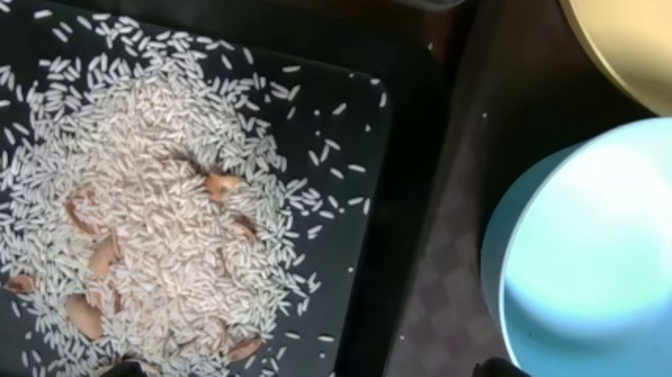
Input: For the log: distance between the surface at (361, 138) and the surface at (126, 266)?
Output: Looks like 10.9 cm.
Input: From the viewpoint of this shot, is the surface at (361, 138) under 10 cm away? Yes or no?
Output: No.
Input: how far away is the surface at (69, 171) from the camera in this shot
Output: 19.8 cm from the camera.
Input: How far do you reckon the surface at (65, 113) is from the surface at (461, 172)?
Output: Roughly 16.4 cm in a straight line.
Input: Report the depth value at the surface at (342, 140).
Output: 21.3 cm.
